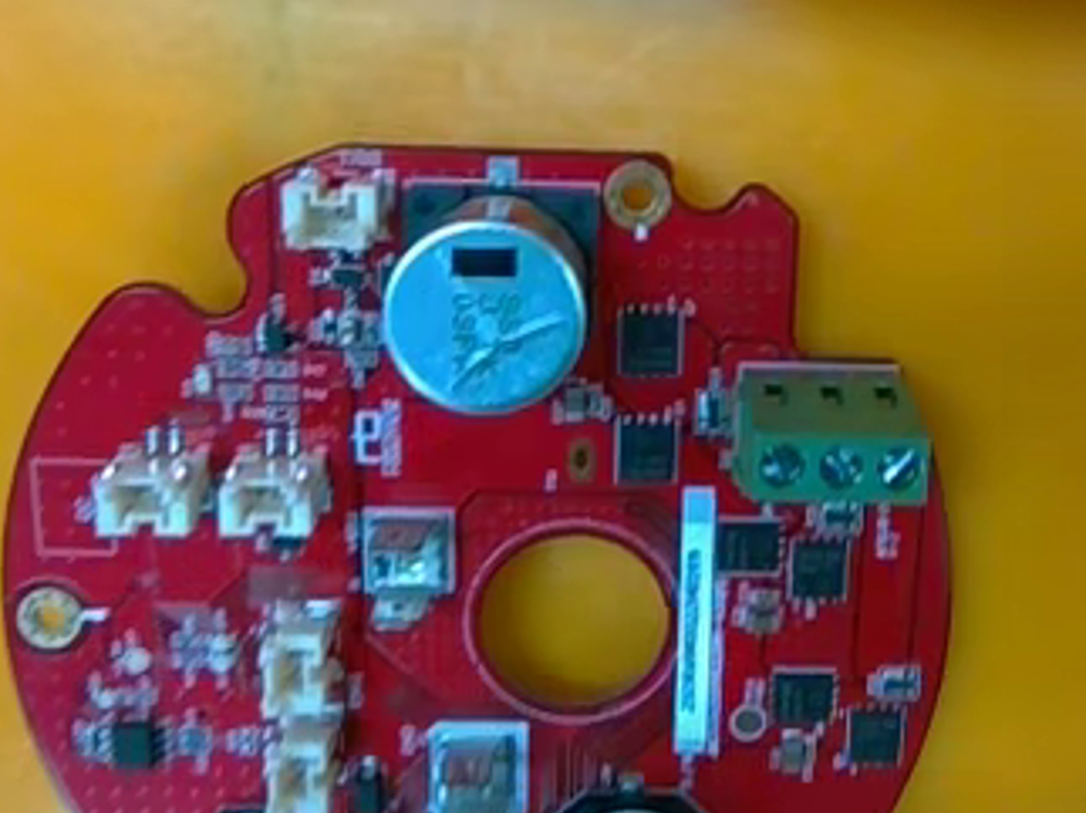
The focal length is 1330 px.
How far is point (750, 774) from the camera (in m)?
0.14
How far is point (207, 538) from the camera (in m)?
0.13
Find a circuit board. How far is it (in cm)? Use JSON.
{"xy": [258, 595], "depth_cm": 13.1}
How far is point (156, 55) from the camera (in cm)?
12.9
